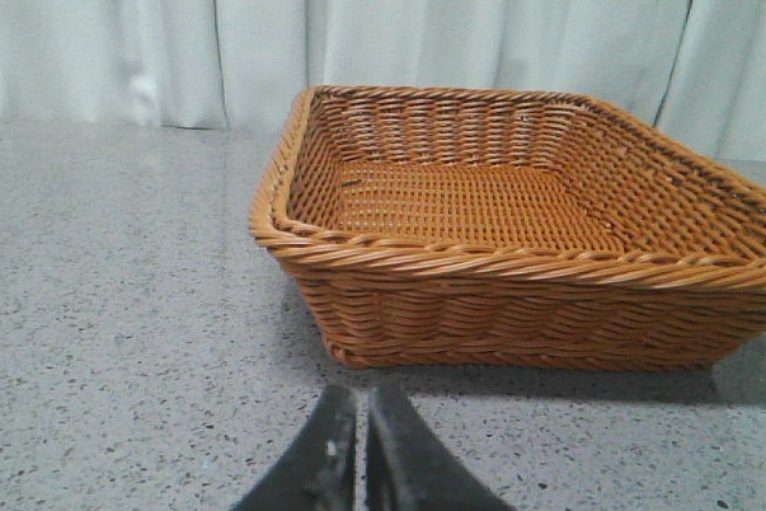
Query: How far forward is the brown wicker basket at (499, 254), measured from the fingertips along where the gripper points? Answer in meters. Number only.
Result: 0.107
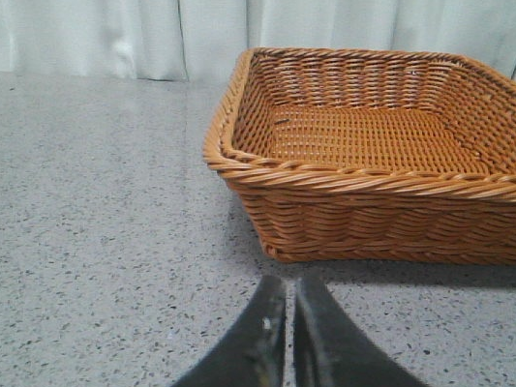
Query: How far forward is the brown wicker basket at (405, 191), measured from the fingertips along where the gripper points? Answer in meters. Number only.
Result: 0.103
